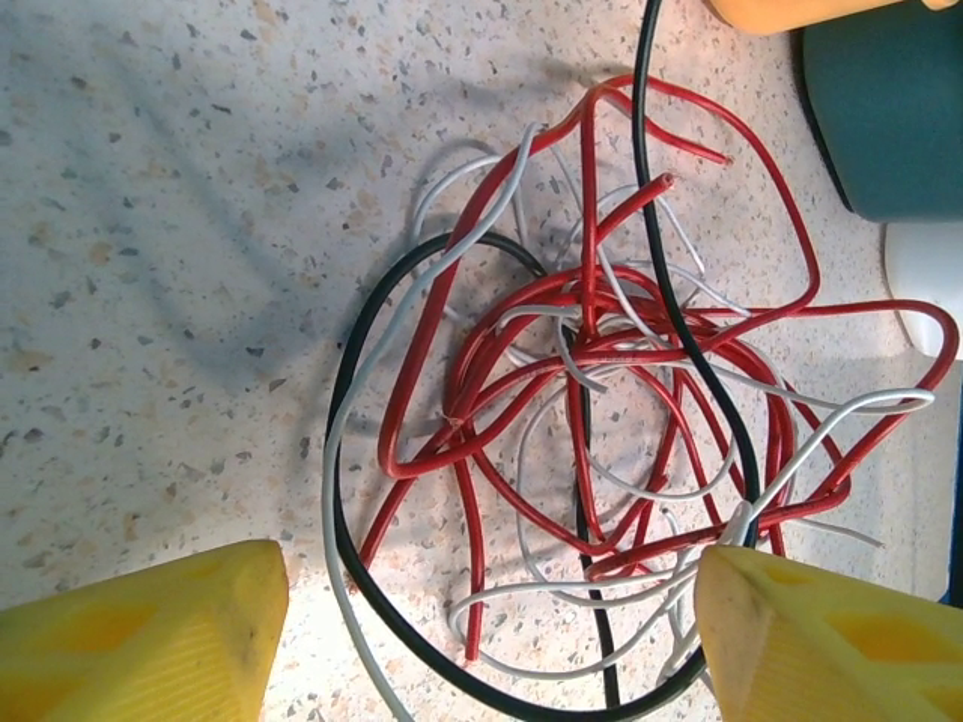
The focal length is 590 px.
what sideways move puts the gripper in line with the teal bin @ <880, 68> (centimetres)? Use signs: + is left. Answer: -15.3
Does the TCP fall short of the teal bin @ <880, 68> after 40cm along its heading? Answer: nope
